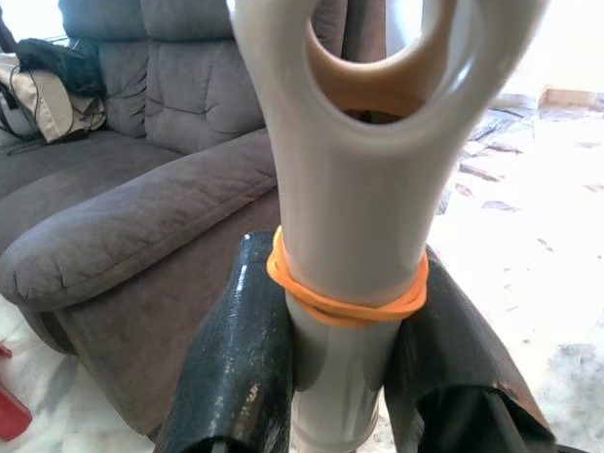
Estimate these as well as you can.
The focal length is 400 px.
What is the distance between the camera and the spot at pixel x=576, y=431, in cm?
It's roughly 81.8cm from the lens.
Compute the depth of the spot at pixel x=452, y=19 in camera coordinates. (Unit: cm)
I'd say 6.5cm.
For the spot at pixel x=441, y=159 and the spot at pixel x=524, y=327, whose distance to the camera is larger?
The spot at pixel x=524, y=327, I'd say.
